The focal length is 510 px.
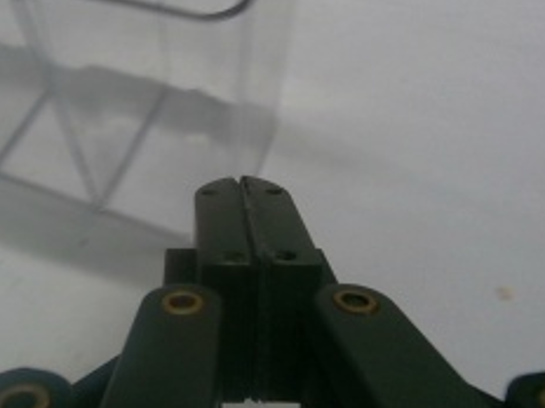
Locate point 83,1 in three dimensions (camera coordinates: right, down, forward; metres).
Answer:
(-0.034, -0.037, 0.088)

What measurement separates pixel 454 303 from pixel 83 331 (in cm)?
10.5

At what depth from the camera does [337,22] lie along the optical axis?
0.698 feet

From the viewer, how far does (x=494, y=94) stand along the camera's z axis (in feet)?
0.650

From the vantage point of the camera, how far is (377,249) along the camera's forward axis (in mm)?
161

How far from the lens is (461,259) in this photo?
162 mm

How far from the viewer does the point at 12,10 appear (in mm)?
95

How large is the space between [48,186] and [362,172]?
104 millimetres

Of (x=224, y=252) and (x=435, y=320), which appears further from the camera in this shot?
(x=435, y=320)

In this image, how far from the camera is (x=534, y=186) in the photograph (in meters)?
0.179

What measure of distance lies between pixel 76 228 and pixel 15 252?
0.020 m

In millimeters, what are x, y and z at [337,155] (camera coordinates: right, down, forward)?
(21, -16, 178)

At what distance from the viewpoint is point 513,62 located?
0.208 m

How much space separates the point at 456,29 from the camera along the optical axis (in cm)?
21.5

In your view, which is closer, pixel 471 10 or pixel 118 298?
pixel 118 298

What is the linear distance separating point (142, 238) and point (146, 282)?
0.015m

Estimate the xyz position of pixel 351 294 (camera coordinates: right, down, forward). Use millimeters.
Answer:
(11, 13, 76)

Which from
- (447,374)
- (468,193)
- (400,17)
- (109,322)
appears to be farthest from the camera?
(400,17)

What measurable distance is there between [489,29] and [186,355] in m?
0.203

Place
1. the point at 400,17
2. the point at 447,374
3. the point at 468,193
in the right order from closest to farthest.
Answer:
the point at 447,374
the point at 468,193
the point at 400,17

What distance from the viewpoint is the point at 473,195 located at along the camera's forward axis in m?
0.174

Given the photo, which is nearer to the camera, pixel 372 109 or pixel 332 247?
pixel 332 247

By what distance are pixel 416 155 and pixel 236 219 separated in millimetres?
105
